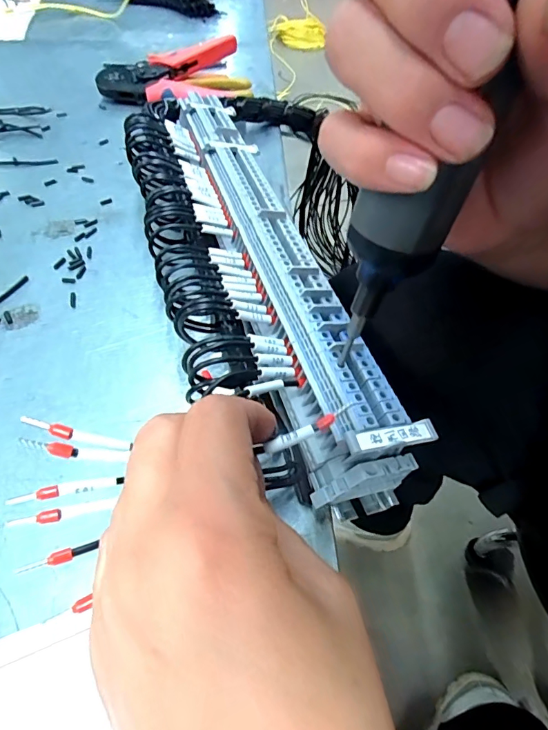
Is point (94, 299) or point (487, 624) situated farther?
point (487, 624)

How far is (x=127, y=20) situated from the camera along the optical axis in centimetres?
65.6

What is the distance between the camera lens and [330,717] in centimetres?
8.8

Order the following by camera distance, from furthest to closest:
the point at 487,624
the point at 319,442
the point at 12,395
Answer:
the point at 487,624 > the point at 12,395 > the point at 319,442

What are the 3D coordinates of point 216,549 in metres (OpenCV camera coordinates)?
(-0.013, 0.043, 0.099)

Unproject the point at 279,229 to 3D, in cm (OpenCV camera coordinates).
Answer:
(0.3, -8.9, 28.0)

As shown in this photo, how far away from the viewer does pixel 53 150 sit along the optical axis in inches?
16.54

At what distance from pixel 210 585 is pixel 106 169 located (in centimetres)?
41.4

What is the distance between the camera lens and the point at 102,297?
11.88 inches

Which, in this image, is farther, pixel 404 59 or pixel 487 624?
pixel 487 624

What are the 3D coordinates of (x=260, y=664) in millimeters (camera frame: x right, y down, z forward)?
(-3, 62, 88)

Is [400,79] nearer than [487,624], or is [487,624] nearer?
[400,79]

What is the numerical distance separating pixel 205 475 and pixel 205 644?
3.7 centimetres

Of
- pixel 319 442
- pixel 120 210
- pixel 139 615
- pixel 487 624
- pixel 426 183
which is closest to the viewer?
pixel 139 615

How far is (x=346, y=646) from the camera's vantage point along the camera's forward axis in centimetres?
10.5

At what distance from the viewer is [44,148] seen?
16.66 inches

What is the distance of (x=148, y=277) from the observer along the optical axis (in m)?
0.316

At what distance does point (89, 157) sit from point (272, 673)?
461mm

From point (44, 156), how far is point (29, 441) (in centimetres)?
32.1

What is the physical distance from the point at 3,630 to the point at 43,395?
119 mm

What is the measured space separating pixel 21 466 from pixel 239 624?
17.8 centimetres

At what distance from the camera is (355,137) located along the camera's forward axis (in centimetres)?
12.6

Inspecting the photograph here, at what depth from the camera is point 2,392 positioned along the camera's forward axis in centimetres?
25.0
